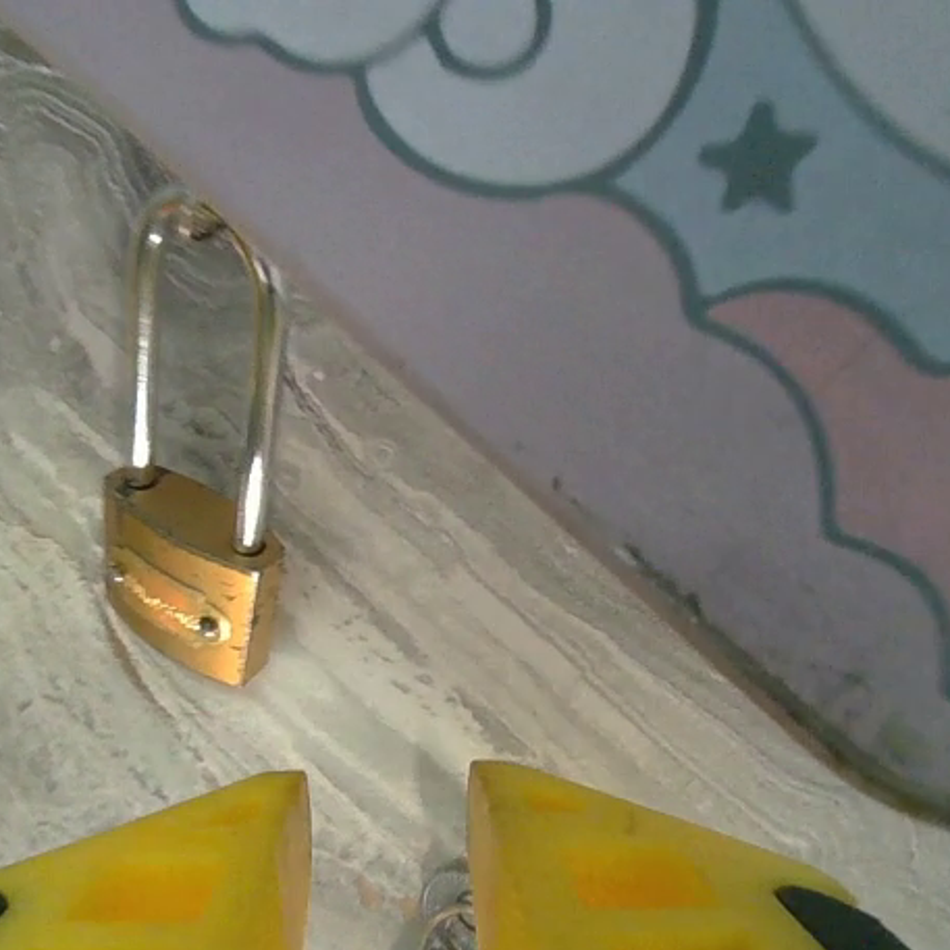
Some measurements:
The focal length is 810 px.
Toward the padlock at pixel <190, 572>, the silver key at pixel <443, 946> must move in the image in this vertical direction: up.
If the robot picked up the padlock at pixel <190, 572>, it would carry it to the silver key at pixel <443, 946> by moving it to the right in the frame.
